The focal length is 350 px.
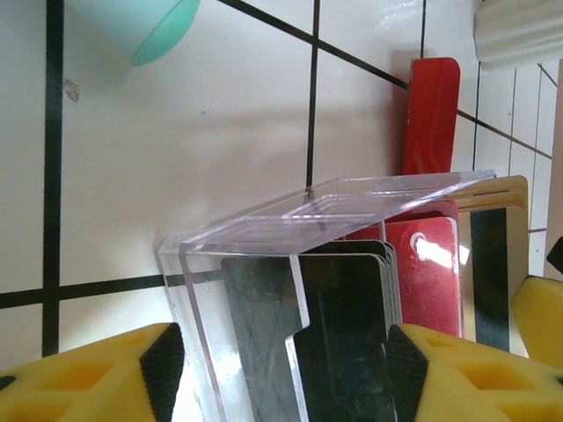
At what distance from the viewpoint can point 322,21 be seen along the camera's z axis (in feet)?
0.519

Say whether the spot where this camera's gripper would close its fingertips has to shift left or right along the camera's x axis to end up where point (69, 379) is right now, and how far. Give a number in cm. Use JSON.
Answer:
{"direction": "left", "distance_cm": 4.4}

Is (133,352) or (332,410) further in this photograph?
(332,410)

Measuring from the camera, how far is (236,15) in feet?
0.418

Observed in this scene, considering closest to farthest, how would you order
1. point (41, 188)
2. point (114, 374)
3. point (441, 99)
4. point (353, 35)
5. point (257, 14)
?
point (114, 374) → point (41, 188) → point (257, 14) → point (353, 35) → point (441, 99)

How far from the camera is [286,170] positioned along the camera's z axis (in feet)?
0.489

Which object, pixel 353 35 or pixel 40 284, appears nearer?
pixel 40 284

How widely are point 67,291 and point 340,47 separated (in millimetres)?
153

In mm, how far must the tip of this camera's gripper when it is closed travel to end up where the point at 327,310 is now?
19

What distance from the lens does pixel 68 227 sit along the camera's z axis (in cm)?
9.6

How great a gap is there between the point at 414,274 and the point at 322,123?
80 millimetres

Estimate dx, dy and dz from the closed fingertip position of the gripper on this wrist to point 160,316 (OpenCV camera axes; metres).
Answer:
(-0.041, 0.000, 0.022)

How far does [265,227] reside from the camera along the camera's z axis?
124 mm

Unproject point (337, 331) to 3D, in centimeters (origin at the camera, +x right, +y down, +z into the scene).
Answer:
(1.8, 3.6, 10.6)

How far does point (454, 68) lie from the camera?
0.212m

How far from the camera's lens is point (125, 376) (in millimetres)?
64

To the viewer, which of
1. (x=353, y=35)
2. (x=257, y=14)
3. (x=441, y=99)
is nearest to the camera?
(x=257, y=14)

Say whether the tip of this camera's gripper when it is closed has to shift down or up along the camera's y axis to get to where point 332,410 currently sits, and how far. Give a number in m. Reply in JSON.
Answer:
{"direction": "down", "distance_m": 0.027}

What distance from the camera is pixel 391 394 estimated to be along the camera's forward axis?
103mm

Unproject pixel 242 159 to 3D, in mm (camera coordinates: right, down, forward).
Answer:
(-14, -20, 133)

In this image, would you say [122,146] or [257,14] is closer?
[122,146]

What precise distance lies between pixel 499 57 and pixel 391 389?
0.940 feet

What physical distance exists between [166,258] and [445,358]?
86mm

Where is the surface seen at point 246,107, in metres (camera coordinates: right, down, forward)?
(-0.013, -0.040, 0.133)

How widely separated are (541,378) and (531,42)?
0.286 m

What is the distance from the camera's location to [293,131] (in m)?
0.150

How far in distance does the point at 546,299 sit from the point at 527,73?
0.374 meters
